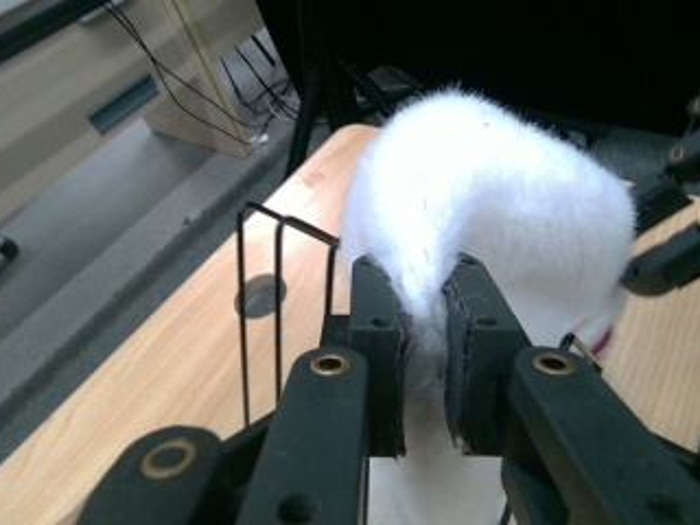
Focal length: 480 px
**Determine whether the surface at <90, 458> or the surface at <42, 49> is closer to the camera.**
surface at <90, 458>

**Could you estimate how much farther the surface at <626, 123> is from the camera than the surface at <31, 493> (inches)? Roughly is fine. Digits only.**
32

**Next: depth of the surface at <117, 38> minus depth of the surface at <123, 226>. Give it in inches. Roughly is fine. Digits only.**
-13

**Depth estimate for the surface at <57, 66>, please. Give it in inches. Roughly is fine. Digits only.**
45

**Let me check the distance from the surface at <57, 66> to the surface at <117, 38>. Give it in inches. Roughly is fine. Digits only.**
7

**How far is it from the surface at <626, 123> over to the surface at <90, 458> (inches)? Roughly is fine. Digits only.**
52

